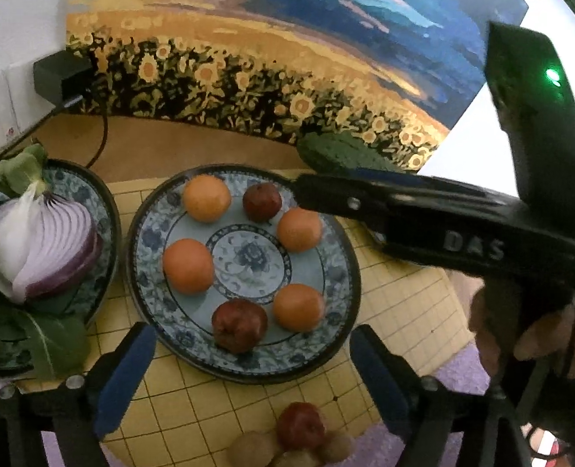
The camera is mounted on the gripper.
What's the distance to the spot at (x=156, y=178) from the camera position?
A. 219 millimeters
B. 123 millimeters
A
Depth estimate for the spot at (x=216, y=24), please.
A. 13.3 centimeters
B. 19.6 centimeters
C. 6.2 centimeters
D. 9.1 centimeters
B
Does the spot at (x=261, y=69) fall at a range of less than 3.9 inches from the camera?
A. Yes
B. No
B
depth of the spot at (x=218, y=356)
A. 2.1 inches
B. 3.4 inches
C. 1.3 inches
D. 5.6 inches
D
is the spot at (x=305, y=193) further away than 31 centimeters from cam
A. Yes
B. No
B
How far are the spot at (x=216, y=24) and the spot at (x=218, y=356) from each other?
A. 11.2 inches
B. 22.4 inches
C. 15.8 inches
A
